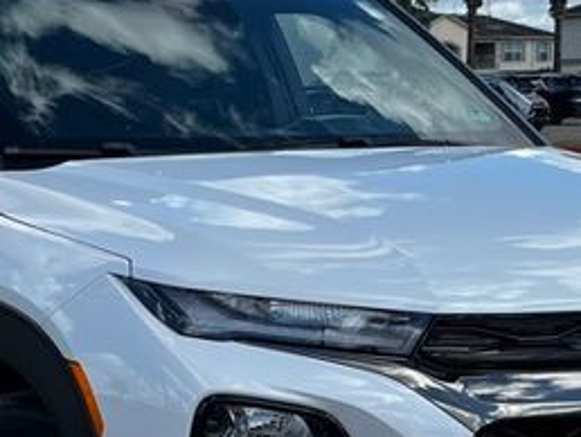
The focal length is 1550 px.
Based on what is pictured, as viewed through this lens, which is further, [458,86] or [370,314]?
[458,86]

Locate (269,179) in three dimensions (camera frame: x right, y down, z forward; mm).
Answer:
(-47, -87, 3456)

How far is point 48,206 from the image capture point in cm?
331

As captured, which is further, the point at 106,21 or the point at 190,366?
the point at 106,21

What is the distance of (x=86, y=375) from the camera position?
2.94 metres

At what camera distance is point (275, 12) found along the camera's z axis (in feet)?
14.6

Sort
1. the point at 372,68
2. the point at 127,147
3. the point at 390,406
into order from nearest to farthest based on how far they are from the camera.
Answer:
the point at 390,406 → the point at 127,147 → the point at 372,68

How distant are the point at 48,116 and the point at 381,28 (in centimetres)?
130

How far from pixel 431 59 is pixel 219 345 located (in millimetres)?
2115

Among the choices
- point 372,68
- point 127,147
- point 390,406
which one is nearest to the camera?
point 390,406

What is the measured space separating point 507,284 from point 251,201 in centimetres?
65

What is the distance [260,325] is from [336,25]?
6.30 feet

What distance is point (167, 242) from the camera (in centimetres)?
298

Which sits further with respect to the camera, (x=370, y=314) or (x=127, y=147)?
(x=127, y=147)

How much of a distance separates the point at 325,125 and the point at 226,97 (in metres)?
0.27

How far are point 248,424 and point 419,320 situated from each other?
0.36 m

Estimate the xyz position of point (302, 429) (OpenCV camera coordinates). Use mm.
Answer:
(22, 371, 2728)

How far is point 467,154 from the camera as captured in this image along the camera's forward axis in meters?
3.96

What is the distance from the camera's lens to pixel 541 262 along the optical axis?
114 inches

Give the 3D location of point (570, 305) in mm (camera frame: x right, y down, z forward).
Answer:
(502, 155, 2786)

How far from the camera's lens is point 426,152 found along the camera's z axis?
13.1 feet

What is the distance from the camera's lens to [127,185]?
336cm

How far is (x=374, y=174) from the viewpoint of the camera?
3546 mm
